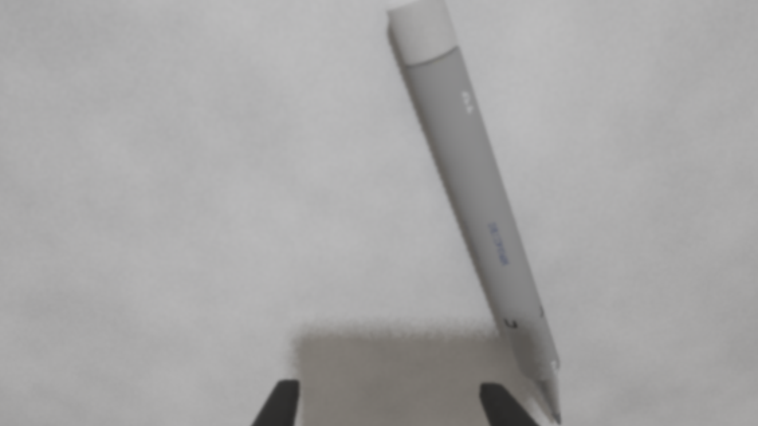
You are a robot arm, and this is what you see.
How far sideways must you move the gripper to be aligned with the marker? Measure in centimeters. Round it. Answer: 2 cm to the right.
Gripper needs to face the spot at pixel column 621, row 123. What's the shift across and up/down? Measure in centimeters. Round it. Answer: 6 cm to the right / 6 cm up.
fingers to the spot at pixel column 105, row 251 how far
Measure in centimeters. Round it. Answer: Approx. 8 cm.
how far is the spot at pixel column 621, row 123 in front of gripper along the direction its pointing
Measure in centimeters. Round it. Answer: Approx. 1 cm.
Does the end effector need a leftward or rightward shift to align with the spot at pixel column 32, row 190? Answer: Left.
